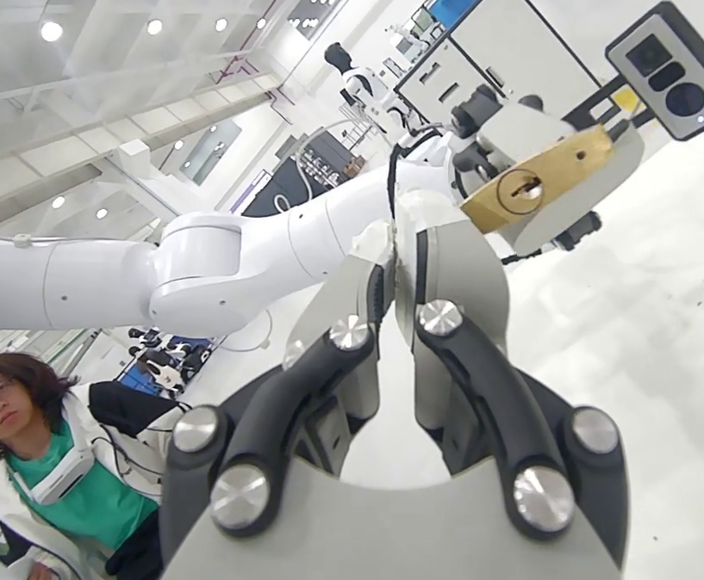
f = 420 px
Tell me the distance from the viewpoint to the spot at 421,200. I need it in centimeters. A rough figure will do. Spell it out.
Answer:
Eleven centimetres
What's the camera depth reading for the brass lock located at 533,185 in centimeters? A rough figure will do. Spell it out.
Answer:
Twelve centimetres
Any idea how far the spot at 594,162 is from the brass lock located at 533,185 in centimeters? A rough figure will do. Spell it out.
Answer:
Two centimetres
